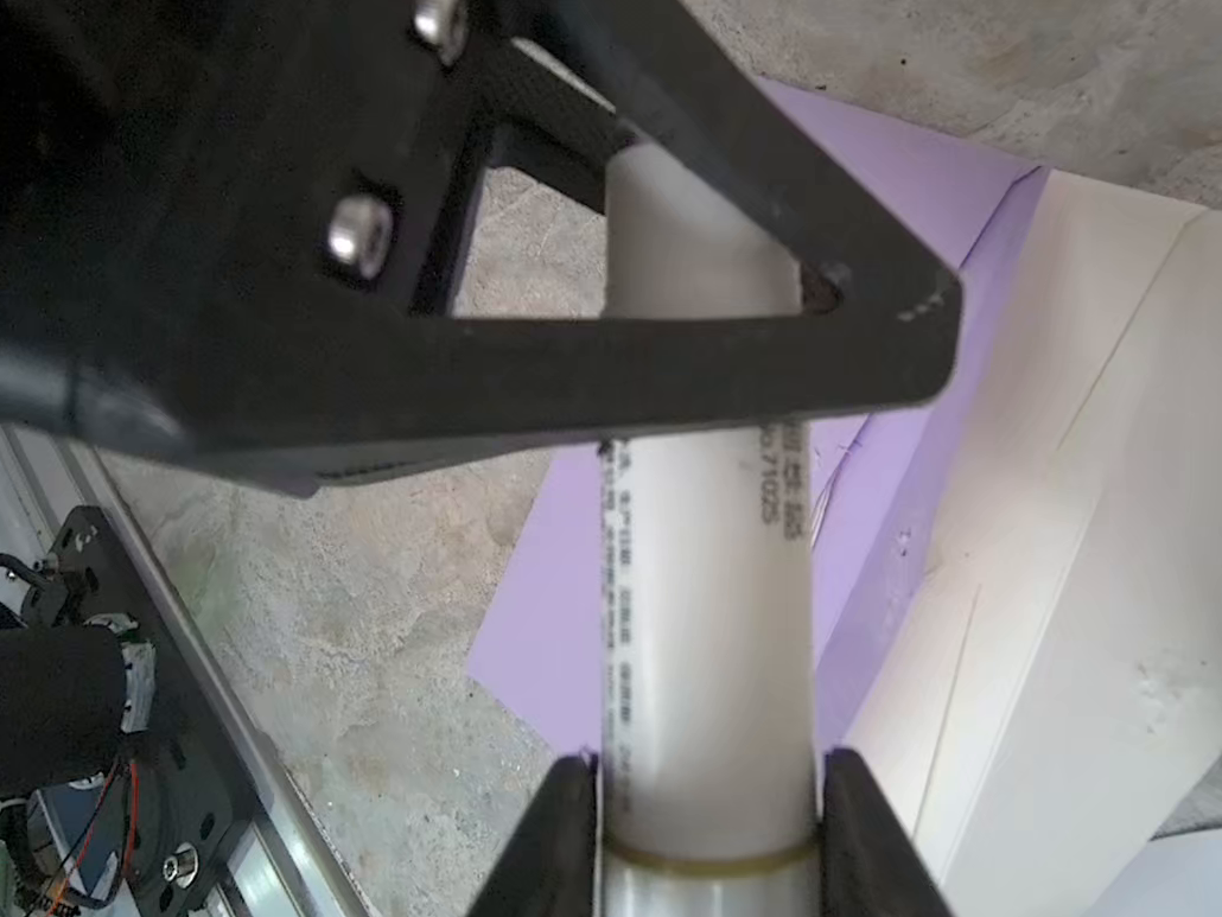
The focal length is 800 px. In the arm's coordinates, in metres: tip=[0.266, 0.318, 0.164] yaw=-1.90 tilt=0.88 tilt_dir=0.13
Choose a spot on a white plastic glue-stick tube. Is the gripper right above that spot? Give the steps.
White plastic glue-stick tube: at (710, 756)
Spot straight below the gripper: (679, 802)
Gap right in the image ≈ 0.008 m
Gap up in the image ≈ 0.006 m
Image right, in the arm's axes = (cos(yaw), sin(yaw)) = (cos(-1.90), sin(-1.90)) = (-0.323, -0.946)
Image up, in the arm's axes = (-sin(yaw), cos(yaw)) = (0.946, -0.323)
Move = gap right × image right + gap up × image up = 0.008 × (-0.323, -0.946) + 0.006 × (0.946, -0.323) = (0.003, -0.010) m
Target = tip + move = (0.266, 0.318) + (0.003, -0.010) = (0.269, 0.308) m
Length of the move = √(0.003² + (-0.010)²) = 0.010 m
Lined up (within 0.02 m)? 0.010 < 0.02, so yes
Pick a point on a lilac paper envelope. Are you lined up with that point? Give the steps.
Lilac paper envelope: at (955, 188)
Spot straight below the gripper: (679, 802)
Gap right in the image ≈ 0.020 m
Gap up in the image ≈ 0.131 m
Image right, in the arm's axes = (cos(yaw), sin(yaw)) = (cos(-1.90), sin(-1.90)) = (-0.323, -0.946)
Image up, in the arm's axes = (-sin(yaw), cos(yaw)) = (0.946, -0.323)
Move = gap right × image right + gap up × image up = 0.020 × (-0.323, -0.946) + 0.131 × (0.946, -0.323) = (0.117, -0.061) m
Target = tip + move = (0.266, 0.318) + (0.117, -0.061) = (0.383, 0.257) m
Length of the move = √(0.117² + (-0.061)²) = 0.132 m
Lined up (within 0.02 m)? 0.132 ≥ 0.02, so no
